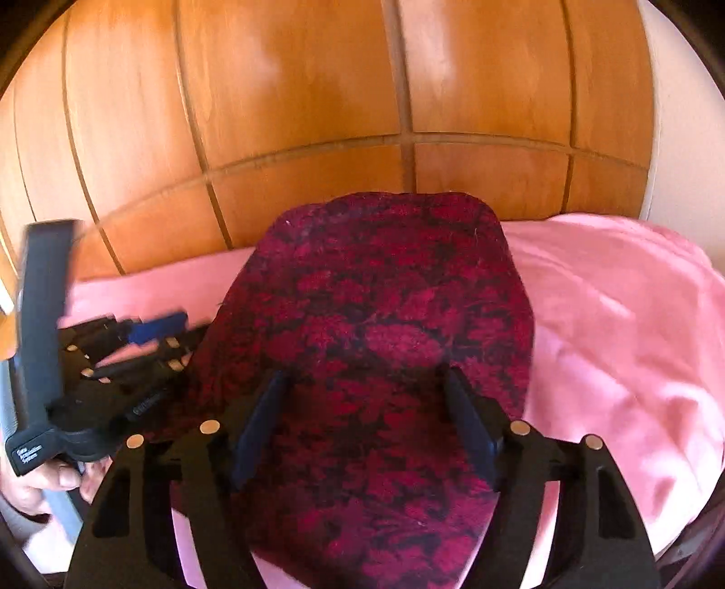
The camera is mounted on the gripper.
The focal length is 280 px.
1. Between the glossy wooden headboard at (316, 114) and the point at (260, 194), which is at greater depth? Answer in a sentence.
I think the point at (260, 194).
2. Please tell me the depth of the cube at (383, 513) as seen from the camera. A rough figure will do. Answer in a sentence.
There isn't a cube in this view.
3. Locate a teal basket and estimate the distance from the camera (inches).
There isn't a teal basket in this view.
4. How far from the camera would you say the point at (476, 440) is? A rough figure will do. Tell me briefly.
3 in.
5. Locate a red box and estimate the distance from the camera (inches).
I don't see the red box anywhere in the frame.
